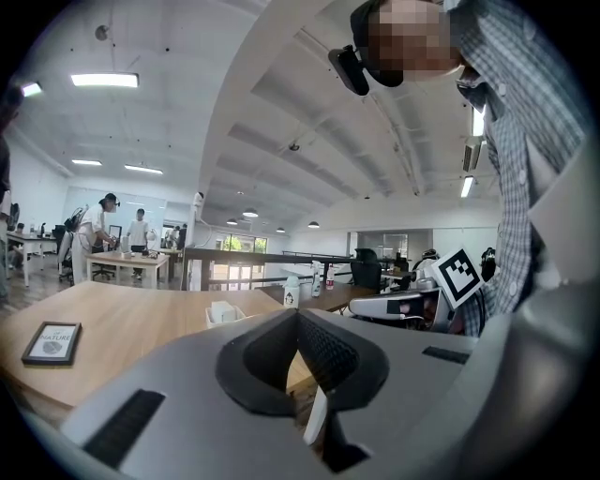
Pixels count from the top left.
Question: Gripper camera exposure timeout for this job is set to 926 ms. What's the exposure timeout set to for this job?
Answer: The exposure timeout is set to 926 ms.

Question: Is it the surface at x=263, y=205 or the spot at pixel x=222, y=312 that's closer to the camera?
Answer: spot at pixel x=222, y=312

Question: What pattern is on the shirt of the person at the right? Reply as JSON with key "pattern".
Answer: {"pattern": "checked"}

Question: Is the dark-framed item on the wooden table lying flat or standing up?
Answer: Lying flat

Question: nearer the camera? the surface at x=394, y=121 or the surface at x=352, y=221
Answer: surface at x=394, y=121

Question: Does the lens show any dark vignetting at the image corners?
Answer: Yes, the corners are blacked out by the wide fisheye view.

